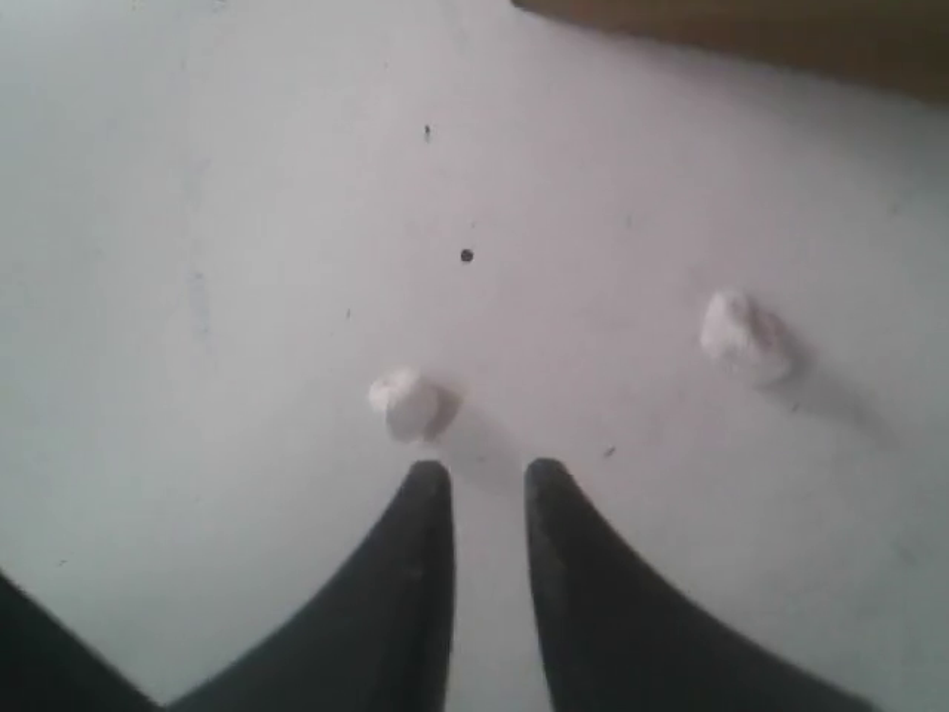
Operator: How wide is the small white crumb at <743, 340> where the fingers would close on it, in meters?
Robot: about 0.020 meters
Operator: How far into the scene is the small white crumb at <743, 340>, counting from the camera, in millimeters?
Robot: about 210 millimeters
